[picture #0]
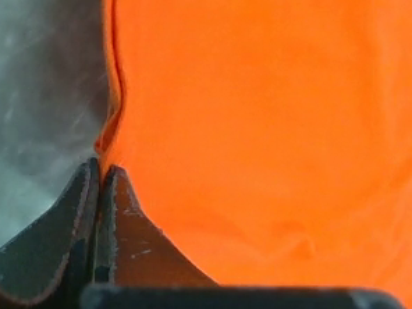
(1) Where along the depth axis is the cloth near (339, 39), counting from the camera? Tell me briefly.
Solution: Maybe 32.3 centimeters.
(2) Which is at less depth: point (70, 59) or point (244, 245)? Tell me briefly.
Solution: Looks like point (70, 59).
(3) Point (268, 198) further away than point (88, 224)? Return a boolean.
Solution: true
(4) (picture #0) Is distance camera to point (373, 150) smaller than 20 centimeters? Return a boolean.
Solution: false
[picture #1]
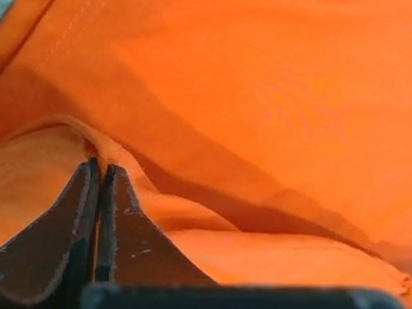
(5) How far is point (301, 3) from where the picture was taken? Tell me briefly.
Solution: Around 25.5 centimeters.
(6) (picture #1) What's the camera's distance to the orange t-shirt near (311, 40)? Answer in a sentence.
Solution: Its depth is about 27.5 centimeters.
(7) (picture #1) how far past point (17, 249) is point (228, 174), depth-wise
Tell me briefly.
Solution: About 21.2 centimeters further away.
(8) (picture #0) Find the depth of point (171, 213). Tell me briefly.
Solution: Around 29.6 centimeters.
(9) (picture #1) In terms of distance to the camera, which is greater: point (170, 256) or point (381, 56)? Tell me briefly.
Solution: Farther: point (381, 56)
